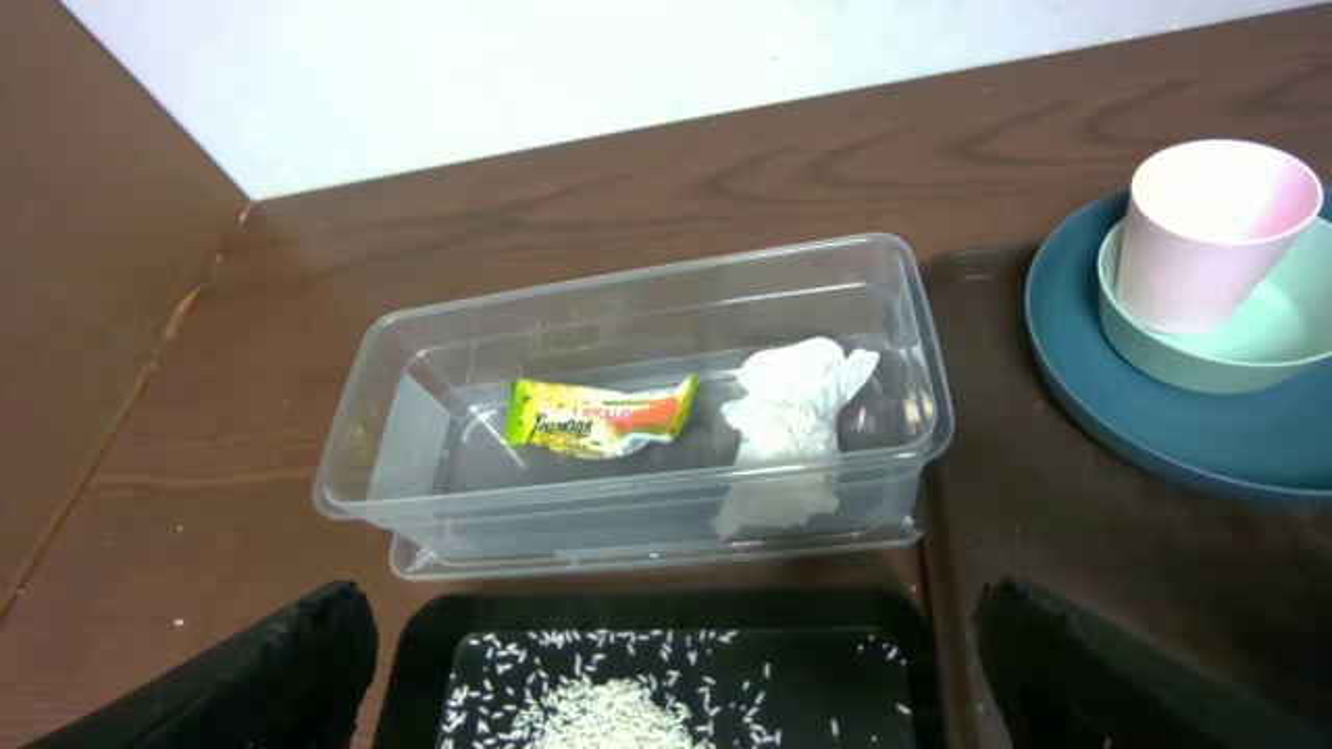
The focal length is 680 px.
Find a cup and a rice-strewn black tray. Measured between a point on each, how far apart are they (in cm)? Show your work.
Cup: pixel (1228, 194), depth ≈ 33.6 cm
Rice-strewn black tray: pixel (839, 641), depth ≈ 34.0 cm
Gap in the image plane ≈ 29.8 cm
Depth gap = 34.0 - 33.6 = 0.4 cm
Total distance = √(gap in the image plane² + depth gap²) = √(29.8² + 0.4²) = 29.8 cm
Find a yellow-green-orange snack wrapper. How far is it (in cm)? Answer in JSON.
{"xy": [590, 423], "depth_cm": 42.6}
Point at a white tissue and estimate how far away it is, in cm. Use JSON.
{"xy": [802, 377], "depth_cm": 39.5}
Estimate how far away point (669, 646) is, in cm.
35.9
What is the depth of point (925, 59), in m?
0.56
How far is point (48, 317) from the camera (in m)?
0.55
